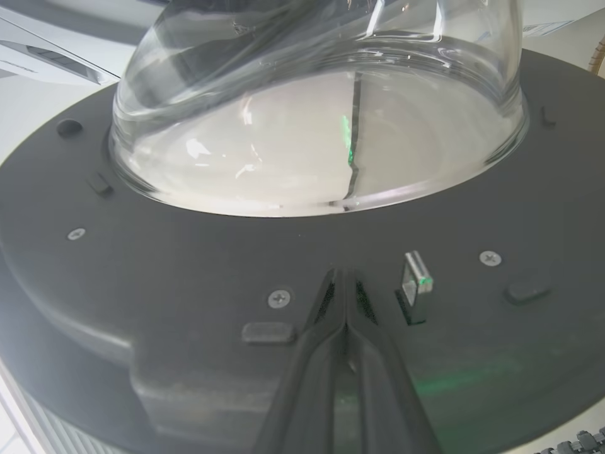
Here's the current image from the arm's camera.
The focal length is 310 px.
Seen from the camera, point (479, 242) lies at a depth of 0.104 m.
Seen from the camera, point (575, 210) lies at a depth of 0.105 m.
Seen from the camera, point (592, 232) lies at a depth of 0.098 m.
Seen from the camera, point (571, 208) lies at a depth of 0.106 m.
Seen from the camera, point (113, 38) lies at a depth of 0.310 m.
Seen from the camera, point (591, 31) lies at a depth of 0.428 m.
